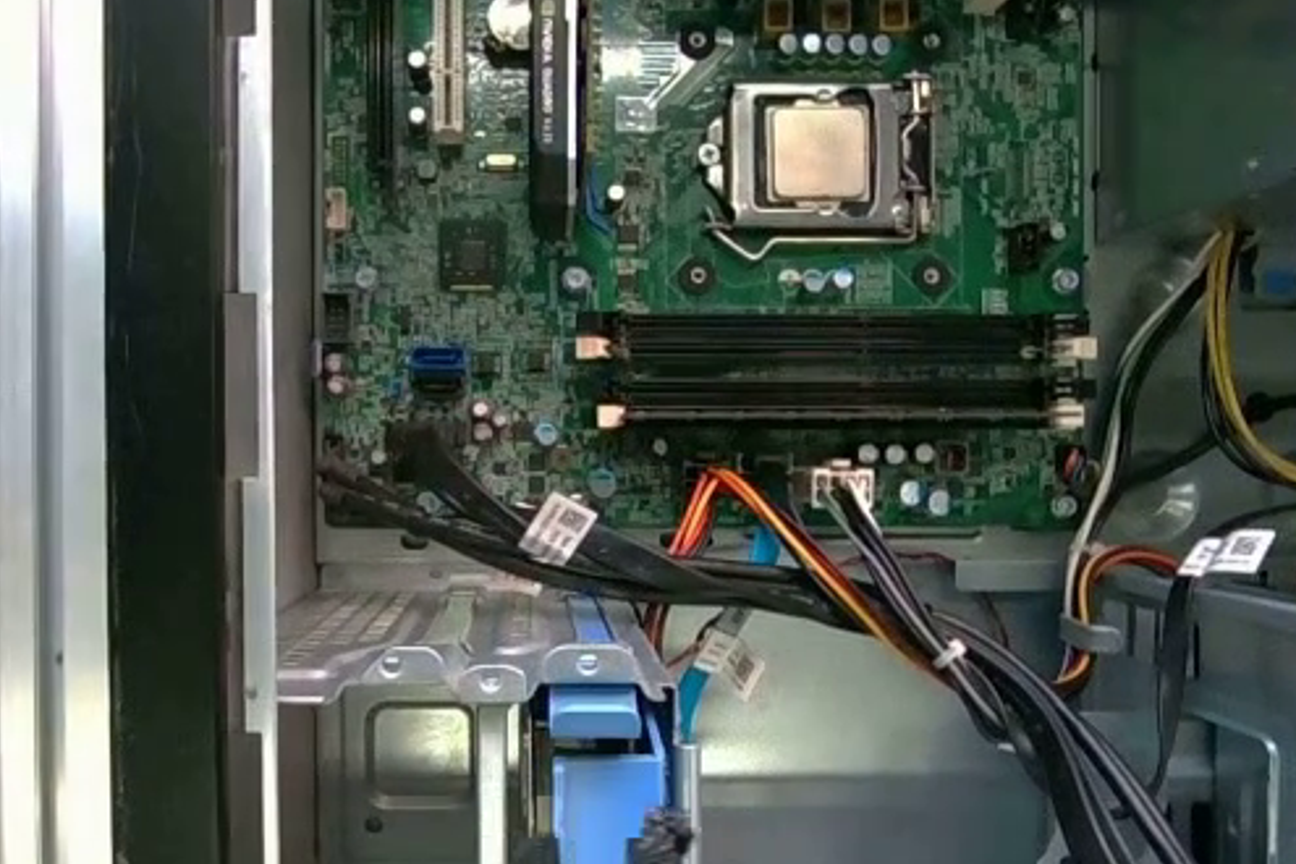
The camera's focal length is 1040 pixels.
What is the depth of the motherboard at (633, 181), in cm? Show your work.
Physical size ≈ 24.3 cm
Endpoints: (323, 181), (1085, 181)
Size in pixels = 1085 - 323 = 762 px
Distance = focal length * physical size / size in pixels = 1040 * 24.3 / 762 = 33.2 cm
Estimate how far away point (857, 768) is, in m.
0.351
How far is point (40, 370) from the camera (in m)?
0.347
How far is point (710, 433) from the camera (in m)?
0.327
